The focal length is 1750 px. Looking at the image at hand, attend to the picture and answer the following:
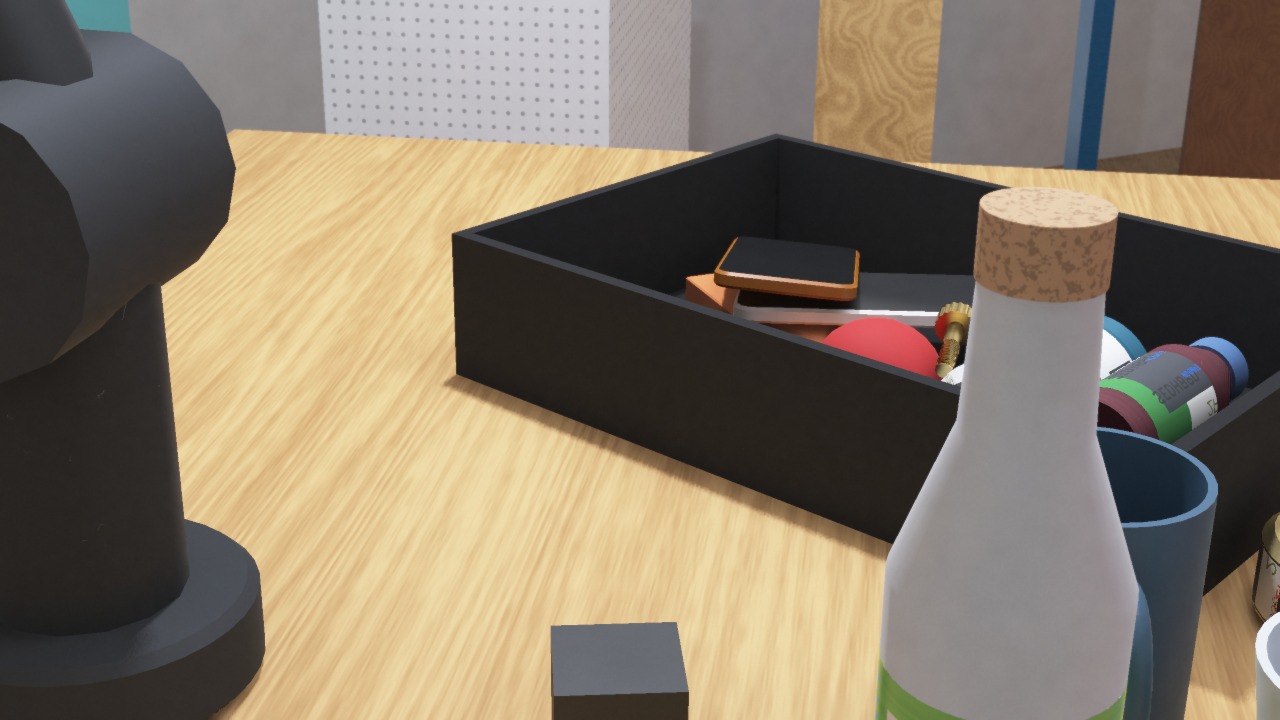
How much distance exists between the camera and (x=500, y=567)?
2.313 ft

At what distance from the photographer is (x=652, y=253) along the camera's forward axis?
971mm

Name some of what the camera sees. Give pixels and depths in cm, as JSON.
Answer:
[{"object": "bottle", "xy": [1018, 494], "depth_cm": 39.4}, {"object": "phone", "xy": [789, 268], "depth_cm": 88.4}]

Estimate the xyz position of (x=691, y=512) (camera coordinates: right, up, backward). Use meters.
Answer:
(0.022, -0.065, -0.751)

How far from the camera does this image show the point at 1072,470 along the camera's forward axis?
1.295ft

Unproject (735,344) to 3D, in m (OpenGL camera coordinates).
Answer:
(0.041, 0.007, -0.754)

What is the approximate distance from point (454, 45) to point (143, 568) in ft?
4.657

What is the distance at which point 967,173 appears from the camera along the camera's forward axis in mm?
1233

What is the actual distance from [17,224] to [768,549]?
0.335m

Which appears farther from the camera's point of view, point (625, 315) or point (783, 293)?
point (783, 293)

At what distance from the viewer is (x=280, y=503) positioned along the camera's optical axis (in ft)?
2.478

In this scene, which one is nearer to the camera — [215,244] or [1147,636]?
[1147,636]

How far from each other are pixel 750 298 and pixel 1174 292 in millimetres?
216

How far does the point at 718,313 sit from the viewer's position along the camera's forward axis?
76.2 centimetres

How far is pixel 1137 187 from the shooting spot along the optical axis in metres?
1.205

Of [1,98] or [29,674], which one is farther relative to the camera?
[29,674]

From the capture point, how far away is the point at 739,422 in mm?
766

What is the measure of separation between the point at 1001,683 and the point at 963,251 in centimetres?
58.9
